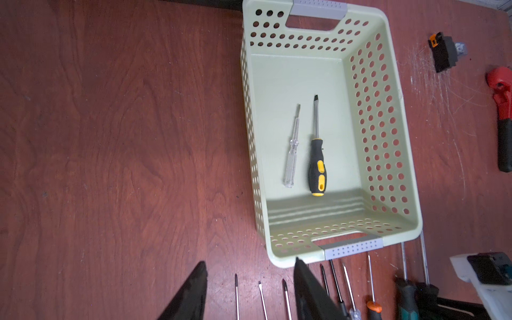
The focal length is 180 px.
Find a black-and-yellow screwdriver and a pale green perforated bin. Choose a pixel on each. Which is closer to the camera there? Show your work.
Black-and-yellow screwdriver: pixel (317, 177), depth ≈ 27.1 cm
Pale green perforated bin: pixel (338, 64), depth ≈ 32.9 cm
Depths: 27.1 < 32.9
Closer: black-and-yellow screwdriver
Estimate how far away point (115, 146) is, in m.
0.24
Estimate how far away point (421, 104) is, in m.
0.36
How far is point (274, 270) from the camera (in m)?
0.27
